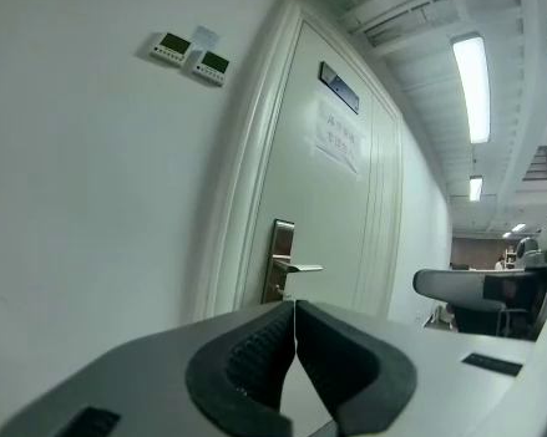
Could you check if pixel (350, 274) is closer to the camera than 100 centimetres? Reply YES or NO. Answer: YES
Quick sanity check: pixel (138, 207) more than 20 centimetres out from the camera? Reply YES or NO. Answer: YES
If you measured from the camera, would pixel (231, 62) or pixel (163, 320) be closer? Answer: pixel (163, 320)
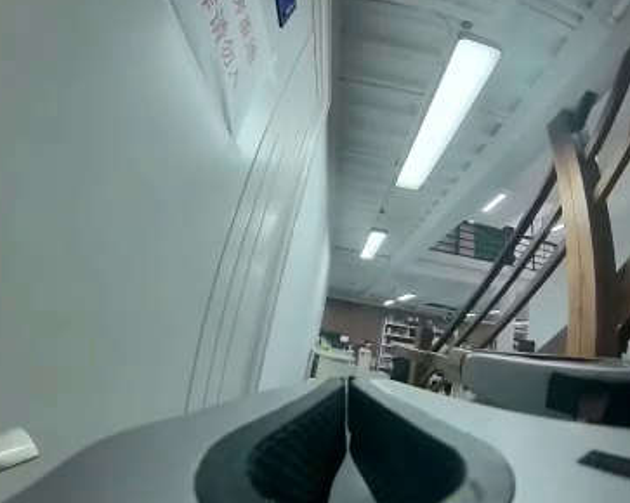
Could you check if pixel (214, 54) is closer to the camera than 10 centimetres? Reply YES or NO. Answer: NO
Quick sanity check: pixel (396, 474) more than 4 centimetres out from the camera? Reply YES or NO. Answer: YES
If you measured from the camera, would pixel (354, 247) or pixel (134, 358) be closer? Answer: pixel (134, 358)
